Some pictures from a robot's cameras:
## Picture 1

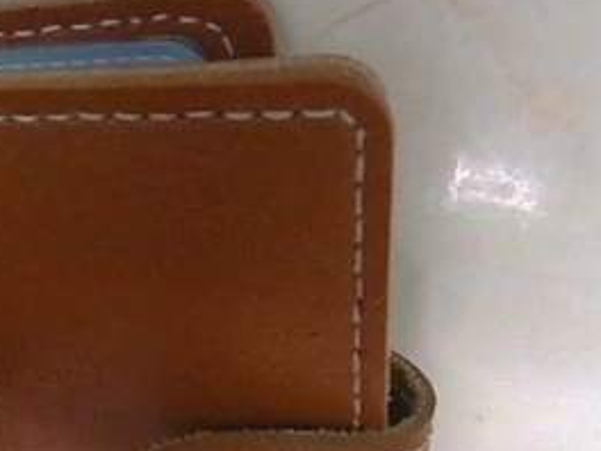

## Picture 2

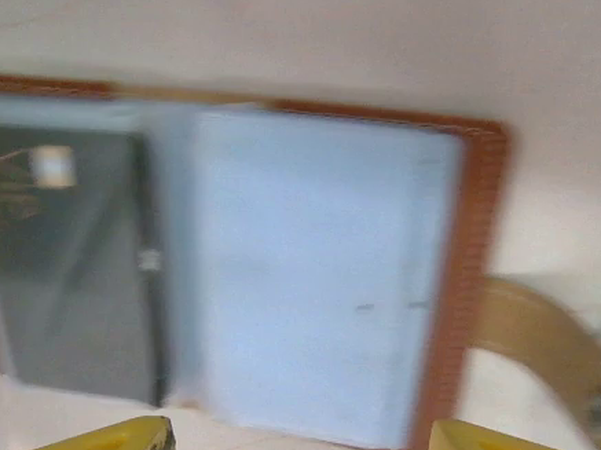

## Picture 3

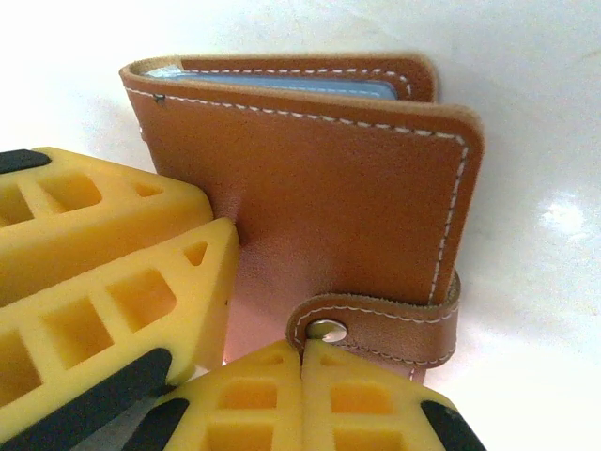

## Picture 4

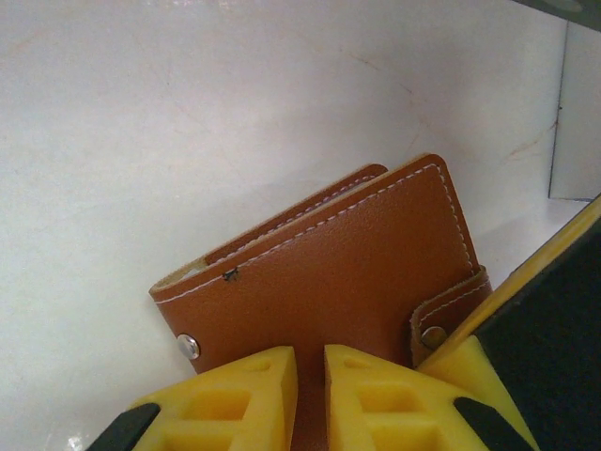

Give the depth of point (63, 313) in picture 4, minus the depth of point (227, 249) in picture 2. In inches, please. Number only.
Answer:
-2.8
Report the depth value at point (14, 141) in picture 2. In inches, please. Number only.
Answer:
5.7
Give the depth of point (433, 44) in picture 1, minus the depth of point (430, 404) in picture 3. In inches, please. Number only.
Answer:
0.9
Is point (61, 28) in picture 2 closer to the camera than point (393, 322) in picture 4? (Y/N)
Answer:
N.
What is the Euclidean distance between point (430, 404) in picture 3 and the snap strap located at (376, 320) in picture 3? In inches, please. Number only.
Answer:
0.8
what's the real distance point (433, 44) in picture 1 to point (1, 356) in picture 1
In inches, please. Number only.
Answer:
2.1
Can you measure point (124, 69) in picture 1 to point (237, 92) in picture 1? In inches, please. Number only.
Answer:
0.4
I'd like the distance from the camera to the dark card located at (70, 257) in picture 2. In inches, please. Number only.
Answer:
6.1
